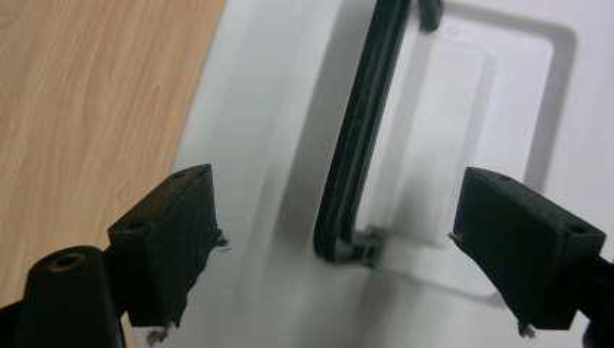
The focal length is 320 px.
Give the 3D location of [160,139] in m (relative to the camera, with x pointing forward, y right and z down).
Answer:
(0.283, -0.133, -0.031)

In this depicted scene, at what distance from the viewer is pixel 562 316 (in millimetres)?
70

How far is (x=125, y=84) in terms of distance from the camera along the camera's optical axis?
0.955 feet

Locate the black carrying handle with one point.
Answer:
[361,145]

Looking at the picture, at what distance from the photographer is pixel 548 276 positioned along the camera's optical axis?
6.7cm

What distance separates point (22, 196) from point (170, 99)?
0.164 meters

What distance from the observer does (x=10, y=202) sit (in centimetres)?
28.8

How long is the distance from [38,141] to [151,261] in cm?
31.9

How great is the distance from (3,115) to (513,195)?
1.345 feet

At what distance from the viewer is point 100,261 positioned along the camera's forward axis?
0.207 ft

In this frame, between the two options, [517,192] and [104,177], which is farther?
[104,177]

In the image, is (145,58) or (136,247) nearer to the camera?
(136,247)

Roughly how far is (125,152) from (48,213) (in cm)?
9.0

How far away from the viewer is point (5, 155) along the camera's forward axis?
293 mm

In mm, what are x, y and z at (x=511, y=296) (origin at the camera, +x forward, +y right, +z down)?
(78, 51, 30)

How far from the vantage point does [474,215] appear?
92 millimetres

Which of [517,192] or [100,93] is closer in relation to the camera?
[517,192]

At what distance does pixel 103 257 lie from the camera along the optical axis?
6.5cm
